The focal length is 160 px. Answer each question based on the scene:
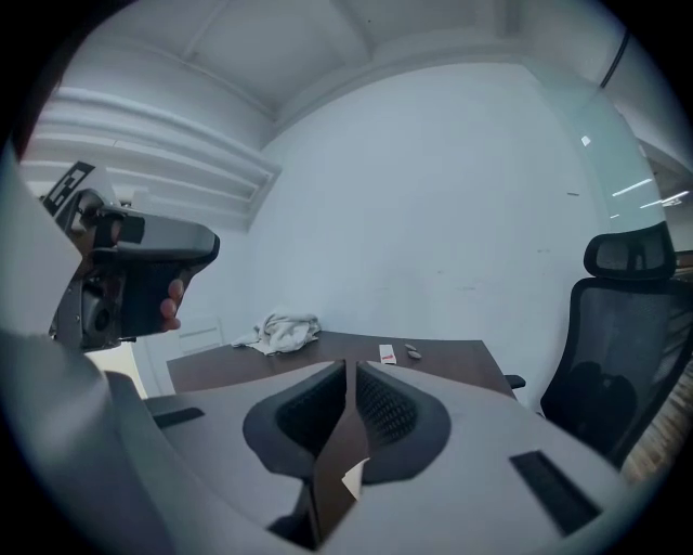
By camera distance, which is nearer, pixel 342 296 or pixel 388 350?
pixel 388 350

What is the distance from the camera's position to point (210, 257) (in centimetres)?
12.1

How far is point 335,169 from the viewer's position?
1.066 meters

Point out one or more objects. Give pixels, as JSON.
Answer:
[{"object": "card", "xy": [353, 479]}]

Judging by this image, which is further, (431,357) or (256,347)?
(256,347)

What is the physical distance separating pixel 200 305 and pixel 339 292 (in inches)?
50.44

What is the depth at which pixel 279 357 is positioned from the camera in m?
0.694

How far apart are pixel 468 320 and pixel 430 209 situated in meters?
0.592

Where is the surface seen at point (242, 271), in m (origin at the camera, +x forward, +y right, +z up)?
(1.597, -1.147, 0.072)

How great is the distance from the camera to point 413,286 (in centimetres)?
82.0

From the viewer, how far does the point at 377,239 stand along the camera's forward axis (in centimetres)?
91.5

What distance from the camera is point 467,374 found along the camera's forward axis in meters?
0.436

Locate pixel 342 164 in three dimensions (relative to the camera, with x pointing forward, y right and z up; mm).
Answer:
(1035, -39, 813)

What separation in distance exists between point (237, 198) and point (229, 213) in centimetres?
22.2

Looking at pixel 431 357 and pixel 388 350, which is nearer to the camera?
pixel 431 357

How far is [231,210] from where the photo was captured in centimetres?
152.8

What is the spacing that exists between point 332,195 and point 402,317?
2.976ft

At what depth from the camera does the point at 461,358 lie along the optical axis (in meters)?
0.545
